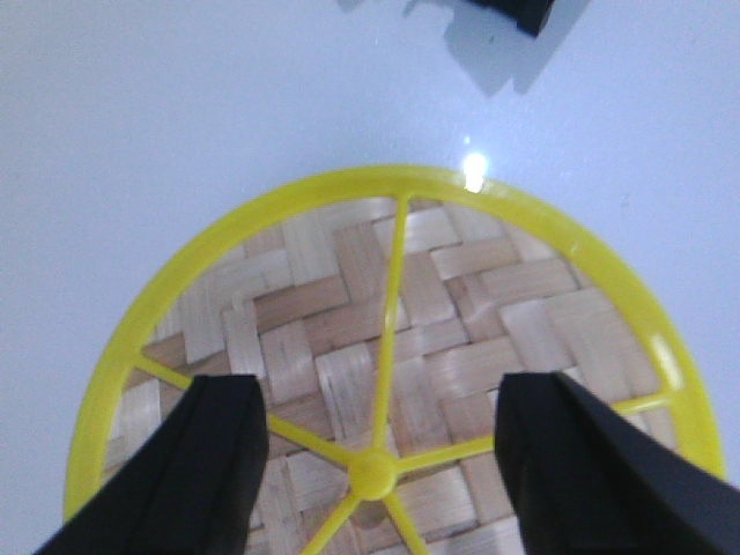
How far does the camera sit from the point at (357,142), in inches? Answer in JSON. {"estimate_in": 14.8}
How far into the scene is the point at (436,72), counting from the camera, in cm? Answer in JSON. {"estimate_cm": 38.4}
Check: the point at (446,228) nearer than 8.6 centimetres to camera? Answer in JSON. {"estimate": false}
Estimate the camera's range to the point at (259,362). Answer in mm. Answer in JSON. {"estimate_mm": 184}
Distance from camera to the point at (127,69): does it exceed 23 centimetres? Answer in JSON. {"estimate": true}
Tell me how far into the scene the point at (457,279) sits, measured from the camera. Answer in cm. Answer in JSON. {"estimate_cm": 18.6}
